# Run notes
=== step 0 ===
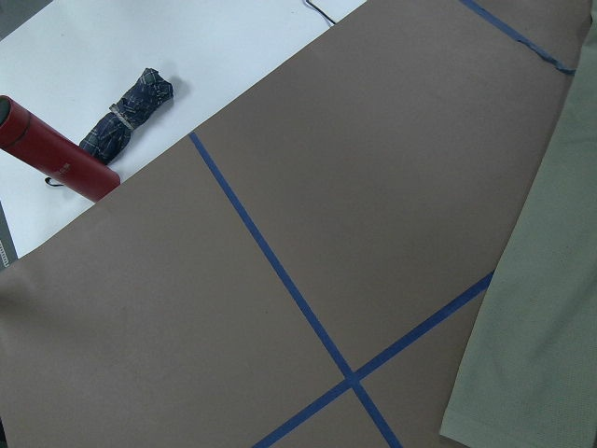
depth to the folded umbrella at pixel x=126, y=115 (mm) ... 788
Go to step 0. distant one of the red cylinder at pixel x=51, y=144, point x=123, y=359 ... red cylinder at pixel x=51, y=144
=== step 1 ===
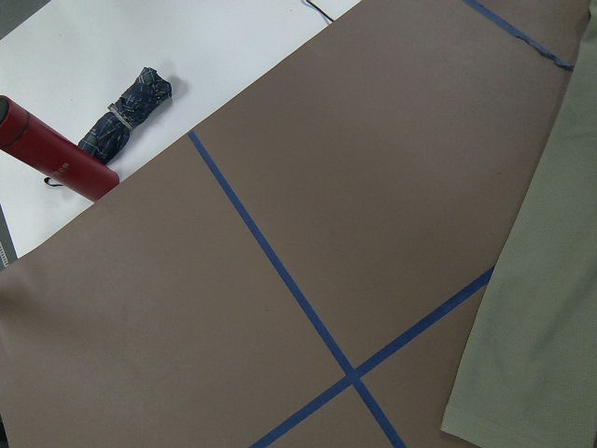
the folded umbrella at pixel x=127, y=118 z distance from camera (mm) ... 789
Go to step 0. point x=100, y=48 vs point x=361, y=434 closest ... point x=361, y=434
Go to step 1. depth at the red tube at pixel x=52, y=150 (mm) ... 657
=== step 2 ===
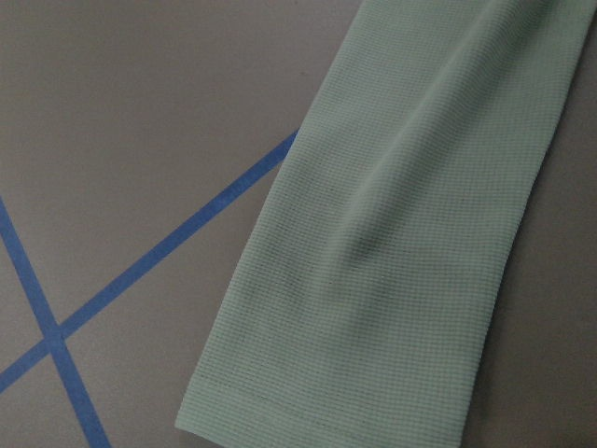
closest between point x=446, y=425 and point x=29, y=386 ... point x=446, y=425
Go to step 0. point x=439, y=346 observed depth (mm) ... 433
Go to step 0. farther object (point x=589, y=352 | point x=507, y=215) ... point x=507, y=215
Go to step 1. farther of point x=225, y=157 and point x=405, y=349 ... point x=225, y=157
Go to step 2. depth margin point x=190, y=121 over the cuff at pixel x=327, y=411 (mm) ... 79
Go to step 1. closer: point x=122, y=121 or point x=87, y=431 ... point x=87, y=431
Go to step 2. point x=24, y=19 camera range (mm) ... 355
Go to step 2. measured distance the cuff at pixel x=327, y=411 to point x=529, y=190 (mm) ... 135
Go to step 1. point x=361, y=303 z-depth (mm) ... 468
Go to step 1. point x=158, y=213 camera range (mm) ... 587
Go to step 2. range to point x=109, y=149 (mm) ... 279
